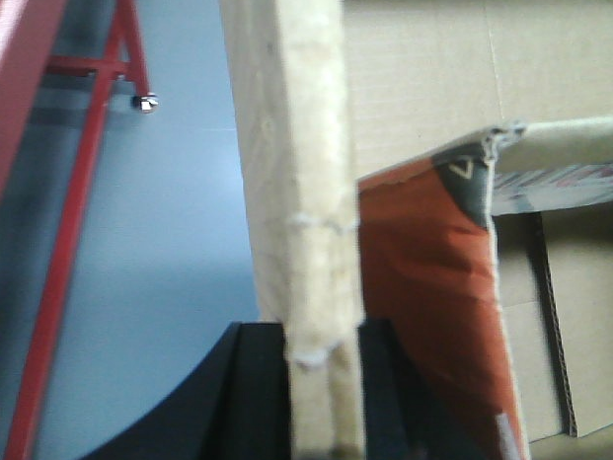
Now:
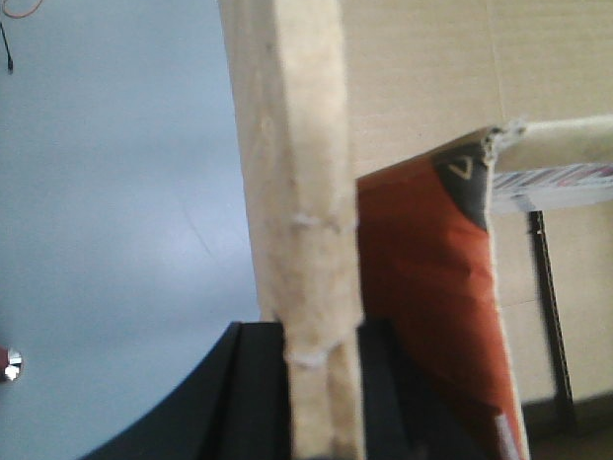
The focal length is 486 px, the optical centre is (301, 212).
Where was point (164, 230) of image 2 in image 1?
[163, 230]
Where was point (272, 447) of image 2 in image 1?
on the gripper
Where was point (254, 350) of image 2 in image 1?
on the gripper
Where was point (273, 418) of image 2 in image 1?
on the gripper
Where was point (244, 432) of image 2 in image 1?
on the gripper
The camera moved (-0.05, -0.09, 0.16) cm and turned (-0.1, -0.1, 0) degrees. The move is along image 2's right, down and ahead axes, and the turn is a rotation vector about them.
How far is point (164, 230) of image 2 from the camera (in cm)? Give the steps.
In image 1: (163, 230)
Lens distortion: small
Without the rotation = (163, 230) rotated by (0.1, 0.1, 0) degrees = (164, 229)
Disparity in y = 229 - 230 = -1 px, too small to triangulate
Estimated depth ~ 106.1 cm
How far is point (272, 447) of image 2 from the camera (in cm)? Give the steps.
In image 1: it moves with the camera, so can't triangulate
Estimated depth ~ 7.8 cm
